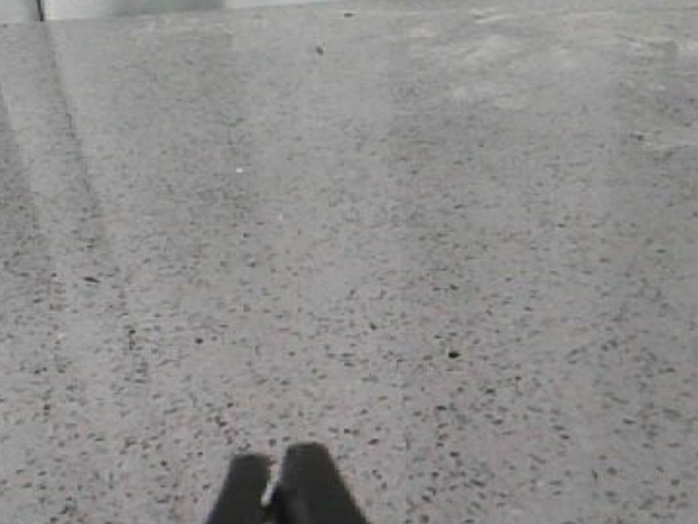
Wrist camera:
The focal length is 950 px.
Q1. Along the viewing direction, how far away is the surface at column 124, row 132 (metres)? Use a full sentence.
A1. In this image, the depth of the surface at column 124, row 132 is roughly 0.439 metres.

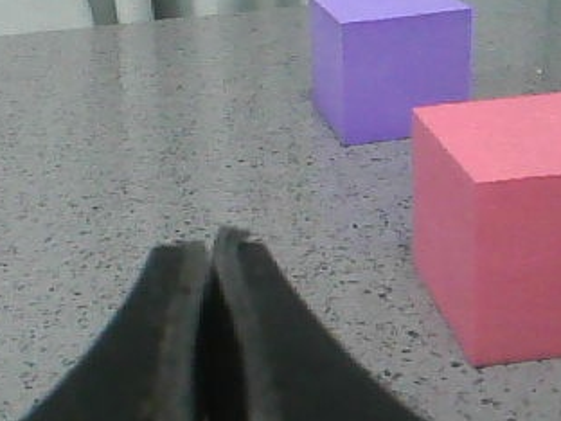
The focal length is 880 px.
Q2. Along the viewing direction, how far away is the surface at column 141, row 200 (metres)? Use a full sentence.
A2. In this image, the depth of the surface at column 141, row 200 is roughly 0.374 metres.

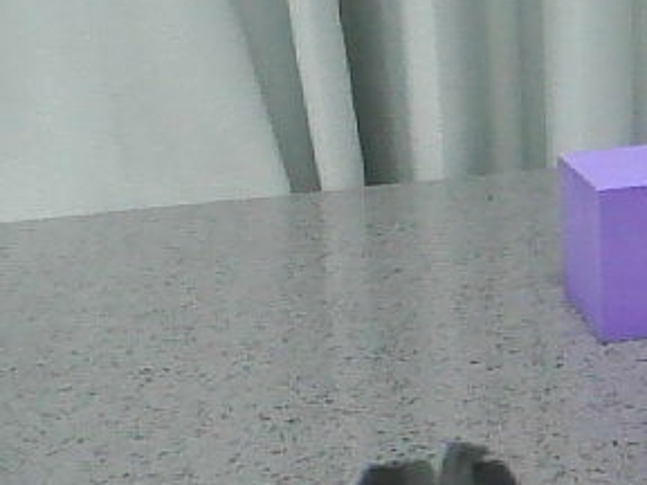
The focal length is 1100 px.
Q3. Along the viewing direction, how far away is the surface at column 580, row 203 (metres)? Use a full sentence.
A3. In this image, the depth of the surface at column 580, row 203 is roughly 0.414 metres.

